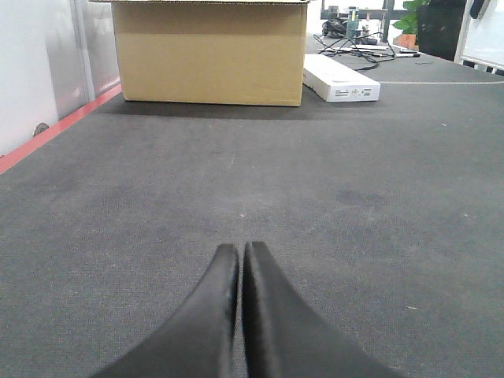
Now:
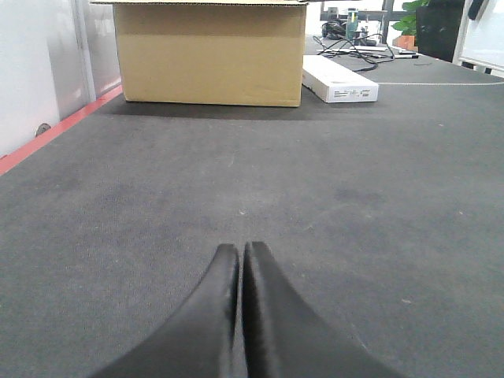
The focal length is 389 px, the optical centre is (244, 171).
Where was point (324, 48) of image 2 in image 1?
[324, 47]
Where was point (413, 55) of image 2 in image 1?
[415, 54]
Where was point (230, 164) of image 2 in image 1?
[230, 164]
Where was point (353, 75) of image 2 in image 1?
[354, 74]
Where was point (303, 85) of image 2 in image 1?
[304, 84]
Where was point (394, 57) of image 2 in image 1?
[395, 55]
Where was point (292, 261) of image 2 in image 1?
[294, 265]
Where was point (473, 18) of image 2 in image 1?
[475, 17]
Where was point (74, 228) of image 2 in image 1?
[71, 231]
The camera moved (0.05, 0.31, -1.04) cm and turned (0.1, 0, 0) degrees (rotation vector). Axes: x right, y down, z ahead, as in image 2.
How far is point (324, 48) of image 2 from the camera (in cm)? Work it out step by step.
Match in image 1: (324, 47)
Lens distortion: small
With the camera's turn undone = (324, 47) rotated by (-0.1, 0, 0) degrees = (324, 48)
Shift in x = 324 − 324 = 0 px, too small to triangulate
Depth ≈ 225.0 cm
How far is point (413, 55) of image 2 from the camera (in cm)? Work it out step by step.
Match in image 1: (415, 54)
Lens distortion: small
With the camera's turn undone = (415, 54) rotated by (-0.1, 0, 0) degrees = (415, 55)
Shift in x = 415 − 413 = 2 px, too small to triangulate
Depth ≈ 185.7 cm
